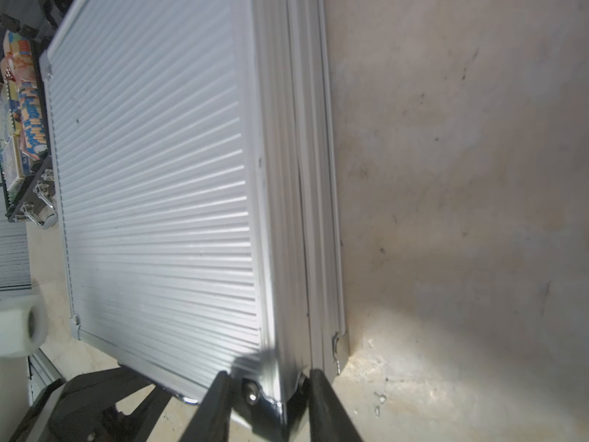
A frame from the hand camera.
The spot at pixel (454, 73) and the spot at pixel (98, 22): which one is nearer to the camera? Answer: Should be the spot at pixel (454, 73).
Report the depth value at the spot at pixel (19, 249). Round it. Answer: The depth is 49 centimeters.
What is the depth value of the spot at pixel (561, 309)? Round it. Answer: About 9 centimeters.
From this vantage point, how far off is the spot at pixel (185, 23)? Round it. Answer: Its depth is about 9 centimeters.
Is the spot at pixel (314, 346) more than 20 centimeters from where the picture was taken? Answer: no
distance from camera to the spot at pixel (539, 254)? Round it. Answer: About 9 centimeters from the camera.
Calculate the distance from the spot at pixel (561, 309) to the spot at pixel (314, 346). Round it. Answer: Around 8 centimeters.
